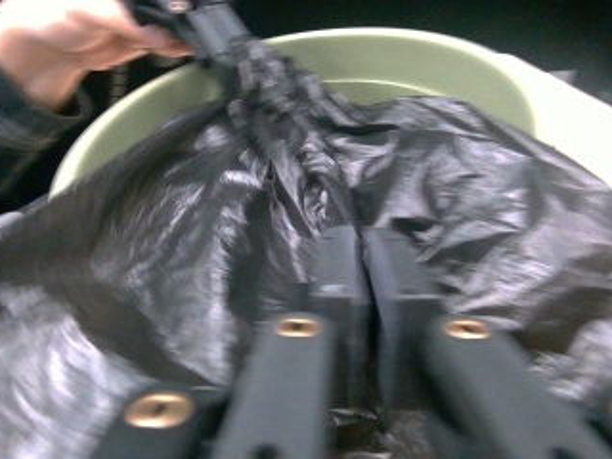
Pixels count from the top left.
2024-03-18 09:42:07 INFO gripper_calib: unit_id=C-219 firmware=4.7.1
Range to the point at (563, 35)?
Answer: ~134.1 cm
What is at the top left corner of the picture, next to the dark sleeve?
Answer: A person's hand
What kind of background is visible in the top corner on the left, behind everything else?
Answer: A dark, nearly black background
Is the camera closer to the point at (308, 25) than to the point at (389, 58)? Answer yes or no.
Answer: No
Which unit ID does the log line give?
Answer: C-219
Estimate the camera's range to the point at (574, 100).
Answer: ~51.7 cm
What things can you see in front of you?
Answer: A black plastic bag, a pale green round container, a hand and gripper parts
